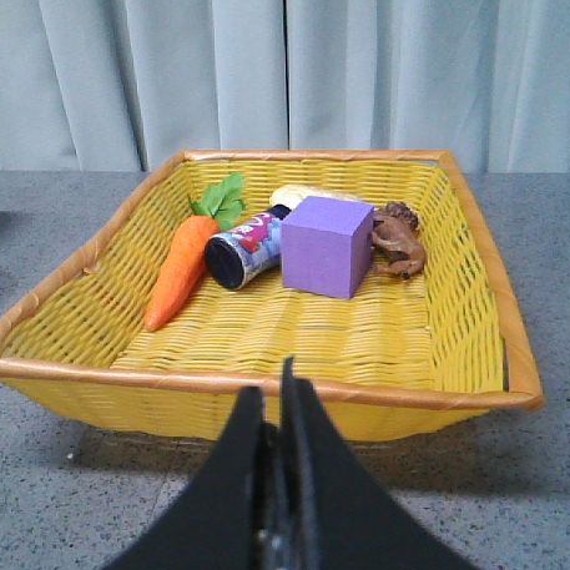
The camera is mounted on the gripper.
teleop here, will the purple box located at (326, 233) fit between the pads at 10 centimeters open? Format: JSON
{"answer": true}

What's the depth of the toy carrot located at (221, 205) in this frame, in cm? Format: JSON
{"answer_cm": 57}

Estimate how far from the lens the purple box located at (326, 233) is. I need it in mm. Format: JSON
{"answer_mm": 469}

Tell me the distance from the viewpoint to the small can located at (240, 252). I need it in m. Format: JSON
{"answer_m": 0.49}

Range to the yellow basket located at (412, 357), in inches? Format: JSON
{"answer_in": 16}

